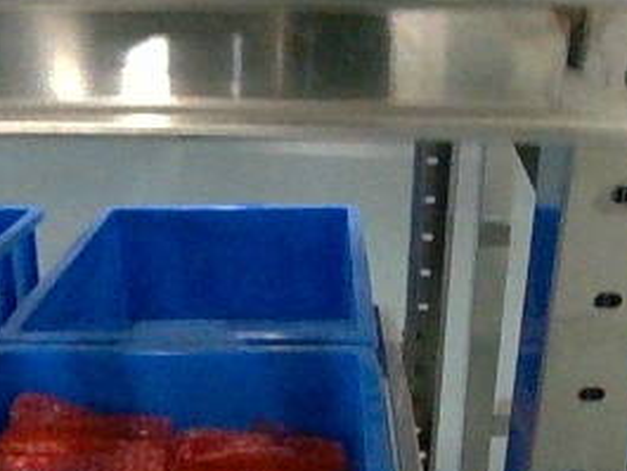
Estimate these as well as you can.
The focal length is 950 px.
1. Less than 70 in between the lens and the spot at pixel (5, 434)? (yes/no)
yes
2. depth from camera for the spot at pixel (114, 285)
49.1 in
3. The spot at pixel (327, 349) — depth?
33.5 in
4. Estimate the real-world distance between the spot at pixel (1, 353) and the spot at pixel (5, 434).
3.0 in
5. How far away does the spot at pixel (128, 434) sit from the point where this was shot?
31.9 in
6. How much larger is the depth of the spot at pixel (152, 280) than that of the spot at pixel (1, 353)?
18.7 in
